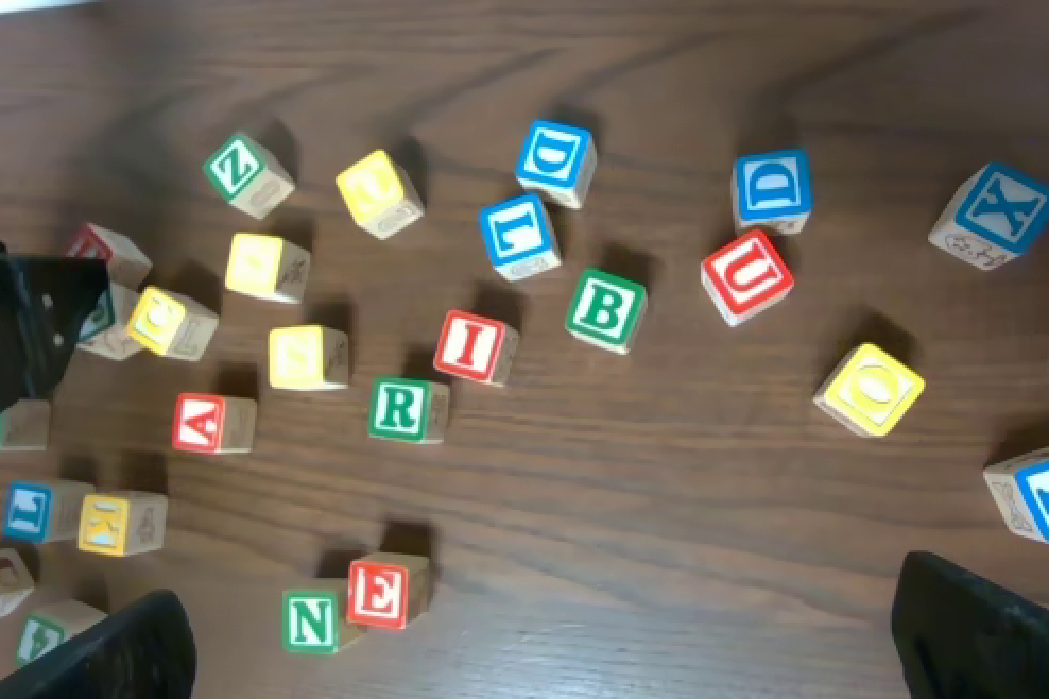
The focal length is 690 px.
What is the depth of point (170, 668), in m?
0.090
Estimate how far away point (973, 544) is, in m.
0.300
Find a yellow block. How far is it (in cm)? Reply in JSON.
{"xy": [370, 183], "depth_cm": 35.1}
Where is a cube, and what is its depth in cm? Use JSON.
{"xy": [871, 391], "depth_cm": 28.8}
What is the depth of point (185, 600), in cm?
39.0
